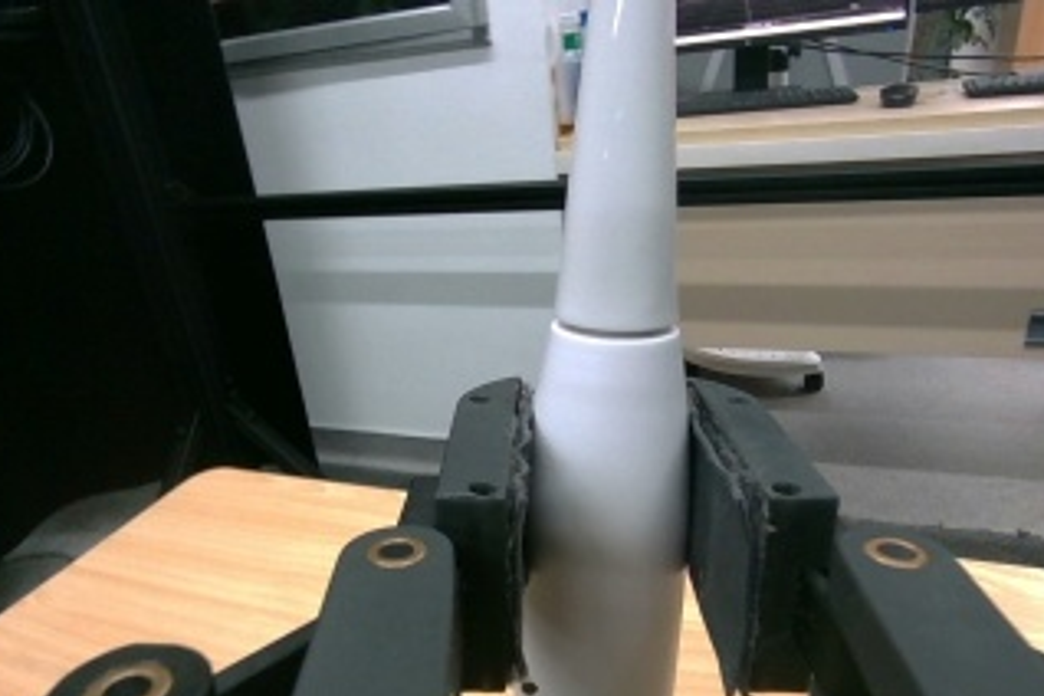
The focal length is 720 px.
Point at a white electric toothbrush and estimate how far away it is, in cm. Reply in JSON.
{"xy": [602, 602], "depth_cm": 9.4}
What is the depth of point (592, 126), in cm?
8.5
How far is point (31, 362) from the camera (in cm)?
131.2
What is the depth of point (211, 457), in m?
1.468
